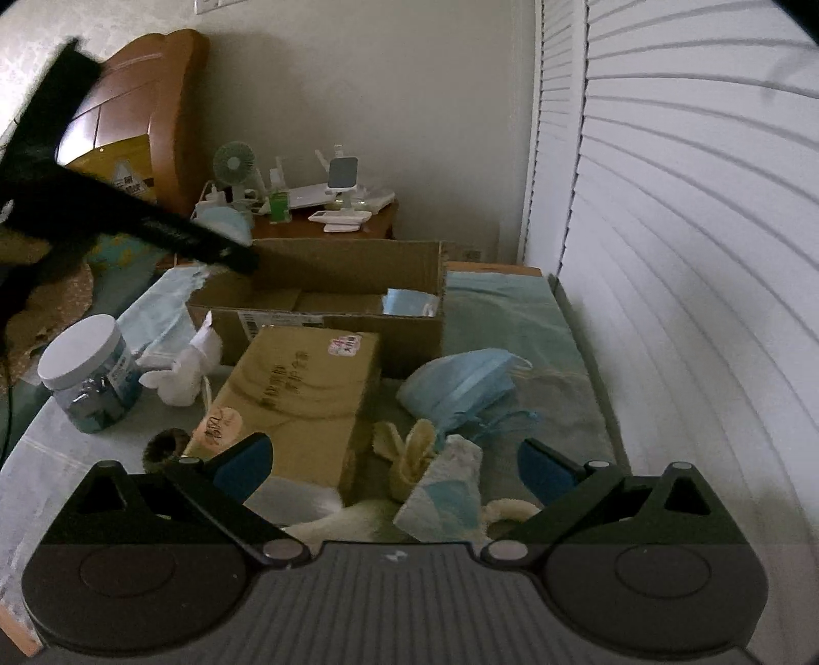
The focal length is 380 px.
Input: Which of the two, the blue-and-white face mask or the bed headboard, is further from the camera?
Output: The bed headboard
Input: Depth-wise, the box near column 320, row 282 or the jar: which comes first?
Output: The jar
